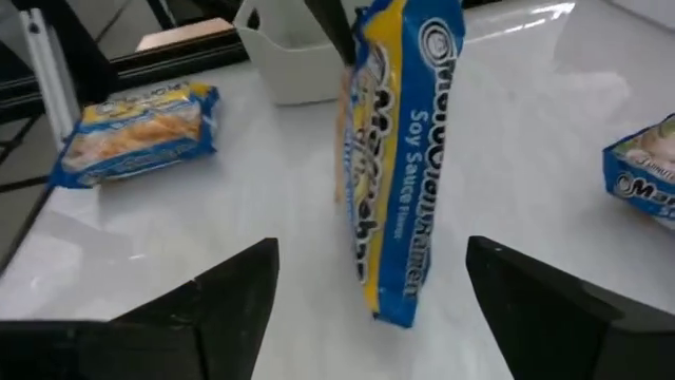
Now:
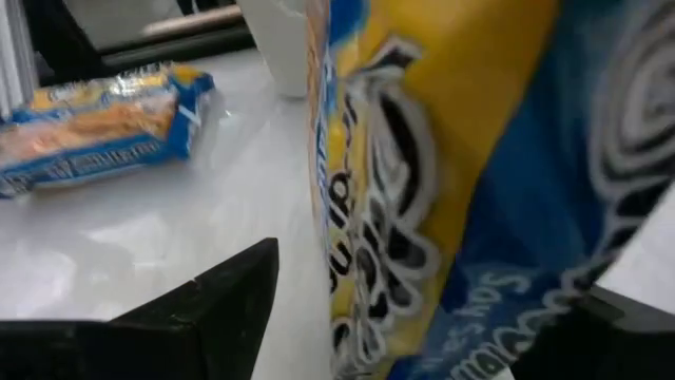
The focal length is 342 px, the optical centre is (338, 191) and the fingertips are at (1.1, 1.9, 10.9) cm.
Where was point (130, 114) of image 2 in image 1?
[172, 124]
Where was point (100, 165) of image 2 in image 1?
[154, 161]
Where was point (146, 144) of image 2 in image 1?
[186, 145]
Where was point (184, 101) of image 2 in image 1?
[204, 111]
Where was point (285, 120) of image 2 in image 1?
[279, 122]
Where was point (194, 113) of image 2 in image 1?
[211, 119]
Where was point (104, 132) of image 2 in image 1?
[157, 138]
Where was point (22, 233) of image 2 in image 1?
[99, 214]
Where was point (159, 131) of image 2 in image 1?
[195, 135]
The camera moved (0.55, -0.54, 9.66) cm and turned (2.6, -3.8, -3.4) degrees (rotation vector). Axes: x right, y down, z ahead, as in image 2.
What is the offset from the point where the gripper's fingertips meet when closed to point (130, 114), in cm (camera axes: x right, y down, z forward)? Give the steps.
In image 1: (172, 124)
Lens distortion: small
With the camera's turn undone = (172, 124) rotated by (-2.6, 3.8, 3.4) degrees = (204, 133)
Shift in x = 204 - 130 = 74 px
Pixels from centre = 204 - 338 = -134 px
Depth = (focal length × move right - pixels from centre × move ahead) / shift = (342 × 0.55 - (-134) × 9.66) / 74 = (188.1 - (-1294.44)) / 74 = 1482.54 / 74 = 20.0 cm
Right of the camera ≈ -12.4 cm
Down from the camera ≈ -4.6 cm
Offset = (right, down, depth) - fingertips = (-12.4, -4.6, 20.0) - (1.1, 1.9, 10.9) = (-13.5, -6.5, 9.1) cm
Between the fingers? no
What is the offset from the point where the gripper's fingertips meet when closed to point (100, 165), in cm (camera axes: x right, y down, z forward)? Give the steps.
In image 1: (154, 161)
Lens distortion: small
With the camera's turn undone = (154, 161) rotated by (-2.6, 3.8, 3.4) degrees = (184, 167)
Shift in x = 184 - 100 = 84 px
Pixels from centre = 184 - 338 = -154 px
Depth = (focal length × move right - pixels from centre × move ahead) / shift = (342 × 0.55 - (-154) × 9.66) / 84 = (188.1 - (-1487.64)) / 84 = 1675.74 / 84 = 19.9 cm
Right of the camera ≈ -14.0 cm
Down from the camera ≈ -1.6 cm
Offset = (right, down, depth) - fingertips = (-14.0, -1.6, 19.9) - (1.1, 1.9, 10.9) = (-15.1, -3.5, 9.0) cm
Between the fingers? no
